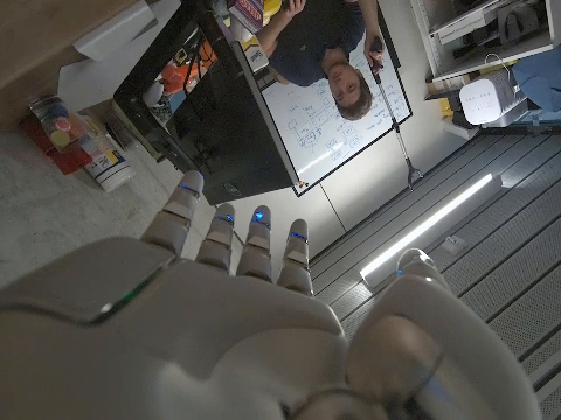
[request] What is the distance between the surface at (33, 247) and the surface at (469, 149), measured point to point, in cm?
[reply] The segment joining the surface at (33, 247) and the surface at (469, 149) has a length of 300.7cm.
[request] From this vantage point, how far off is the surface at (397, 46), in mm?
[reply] The surface at (397, 46) has a depth from the camera of 2117mm.
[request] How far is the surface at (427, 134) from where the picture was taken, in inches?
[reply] The z-distance from the camera to the surface at (427, 134) is 92.2in.
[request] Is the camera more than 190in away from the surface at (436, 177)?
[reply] nope
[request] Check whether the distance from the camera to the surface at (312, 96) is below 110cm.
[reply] nope
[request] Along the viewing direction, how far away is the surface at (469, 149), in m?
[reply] In this image, the depth of the surface at (469, 149) is roughly 2.356m.
